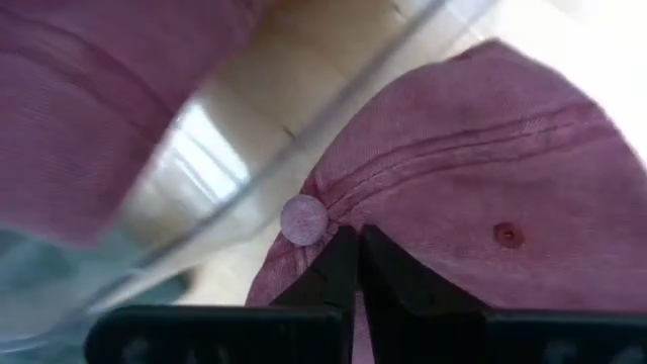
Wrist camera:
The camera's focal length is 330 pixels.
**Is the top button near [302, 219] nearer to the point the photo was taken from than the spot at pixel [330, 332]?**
no

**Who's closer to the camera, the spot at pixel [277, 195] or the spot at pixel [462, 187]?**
the spot at pixel [462, 187]

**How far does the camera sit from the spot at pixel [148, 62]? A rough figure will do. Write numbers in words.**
thirteen centimetres

